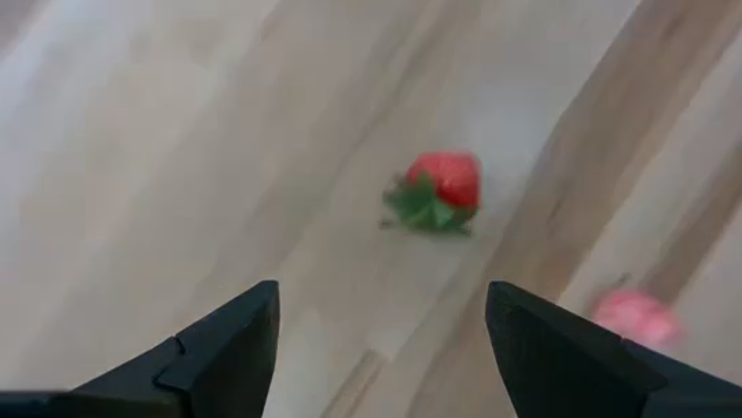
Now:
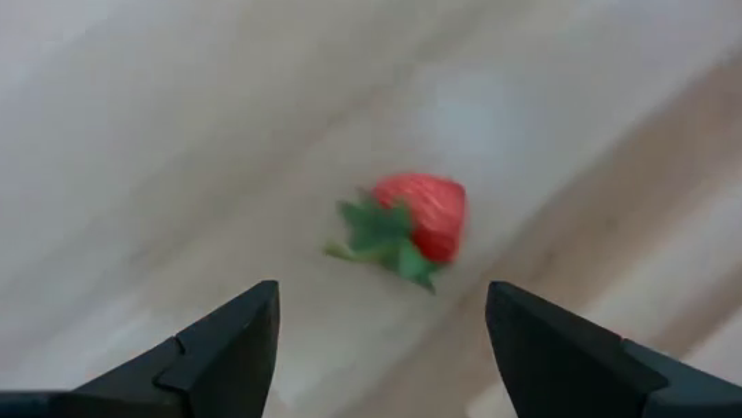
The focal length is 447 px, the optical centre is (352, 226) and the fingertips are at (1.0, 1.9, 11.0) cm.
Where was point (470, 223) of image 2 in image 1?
[489, 176]
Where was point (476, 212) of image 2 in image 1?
[490, 167]
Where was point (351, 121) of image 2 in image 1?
[373, 128]
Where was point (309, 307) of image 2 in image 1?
[382, 273]
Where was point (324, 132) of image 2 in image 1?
[356, 142]
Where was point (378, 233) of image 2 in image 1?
[416, 204]
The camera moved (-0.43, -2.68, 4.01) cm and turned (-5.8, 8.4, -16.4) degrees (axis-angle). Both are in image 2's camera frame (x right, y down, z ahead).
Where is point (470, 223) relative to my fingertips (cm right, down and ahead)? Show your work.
In image 1: (489, 176)
Lens distortion: small
Without the rotation = (489, 176) rotated by (5.8, -8.4, 16.4) degrees = (436, 164)
Shift in y = 164 - 223 = -59 px
Pixels from centre = 164 - 226 = -62 px
Depth = (focal length × move down - pixels from centre × move ahead) / shift = (447 × (-2.68) - (-62) × 4.01) / (-59) = (-1197.96 - (-248.62)) / (-59) = -949.34 / (-59) = 16.1 cm
Right of the camera = (x - centre x) × depth / focal length = (470 - 352) × 16.1 / 447 = 4.3 cm
Down from the camera = (y - centre y) × depth / focal length = (223 - 226) × 16.1 / 447 = -0.1 cm
From the fingertips = (right, down, depth) - fingertips = (4.3, -0.1, 16.1) - (1.0, 1.9, 11.0) = (3.3, -2.0, 5.1) cm
Between the fingers? no
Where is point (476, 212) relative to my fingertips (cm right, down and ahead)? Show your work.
In image 1: (490, 167)
Lens distortion: small
Without the rotation = (490, 167) rotated by (5.8, -8.4, 16.4) degrees = (440, 155)
Shift in y = 155 - 212 = -57 px
Pixels from centre = 155 - 226 = -71 px
Depth = (focal length × move down - pixels from centre × move ahead) / shift = (447 × (-2.68) - (-71) × 4.01) / (-57) = (-1197.96 - (-284.71)) / (-57) = -913.25 / (-57) = 16.0 cm
Right of the camera = (x - centre x) × depth / focal length = (476 - 352) × 16.0 / 447 = 4.4 cm
Down from the camera = (y - centre y) × depth / focal length = (212 - 226) × 16.0 / 447 = -0.5 cm
From the fingertips = (right, down, depth) - fingertips = (4.4, -0.5, 16.0) - (1.0, 1.9, 11.0) = (3.4, -2.4, 5.0) cm
Between the fingers? no
